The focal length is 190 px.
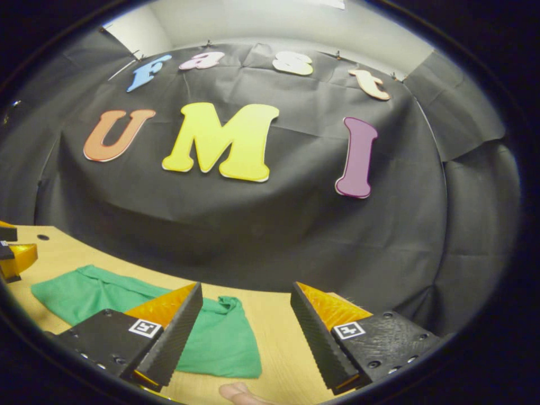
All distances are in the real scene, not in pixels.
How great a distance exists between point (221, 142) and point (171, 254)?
1.403 ft

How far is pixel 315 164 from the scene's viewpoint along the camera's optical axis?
52.9 centimetres

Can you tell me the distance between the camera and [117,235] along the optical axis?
43.2cm

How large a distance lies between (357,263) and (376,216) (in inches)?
7.44

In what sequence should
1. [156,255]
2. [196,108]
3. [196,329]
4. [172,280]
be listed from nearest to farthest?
1. [196,329]
2. [172,280]
3. [156,255]
4. [196,108]

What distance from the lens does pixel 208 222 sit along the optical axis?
48.7 centimetres

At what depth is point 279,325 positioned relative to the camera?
0.954ft

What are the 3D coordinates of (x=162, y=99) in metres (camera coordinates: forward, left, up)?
(0.529, 0.429, 0.502)

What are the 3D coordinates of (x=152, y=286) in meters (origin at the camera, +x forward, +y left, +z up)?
(0.318, 0.277, -0.230)

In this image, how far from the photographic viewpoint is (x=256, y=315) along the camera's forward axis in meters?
0.322

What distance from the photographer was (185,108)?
1.741 ft

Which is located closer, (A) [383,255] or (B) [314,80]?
(A) [383,255]

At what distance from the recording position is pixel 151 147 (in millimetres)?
492

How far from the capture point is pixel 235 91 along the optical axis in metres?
0.551

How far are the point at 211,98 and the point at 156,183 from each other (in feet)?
1.347

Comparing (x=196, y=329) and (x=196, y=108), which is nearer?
(x=196, y=329)

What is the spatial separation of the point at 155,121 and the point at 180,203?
1.312 feet

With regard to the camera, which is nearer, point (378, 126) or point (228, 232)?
point (228, 232)

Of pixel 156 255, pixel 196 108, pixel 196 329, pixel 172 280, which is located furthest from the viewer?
pixel 196 108

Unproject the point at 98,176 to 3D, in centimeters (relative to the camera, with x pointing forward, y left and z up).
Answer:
(41.8, 61.5, 11.6)

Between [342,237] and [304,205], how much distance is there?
7.00 inches

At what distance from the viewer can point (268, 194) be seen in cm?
51.2

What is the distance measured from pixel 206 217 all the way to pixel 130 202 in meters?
0.273
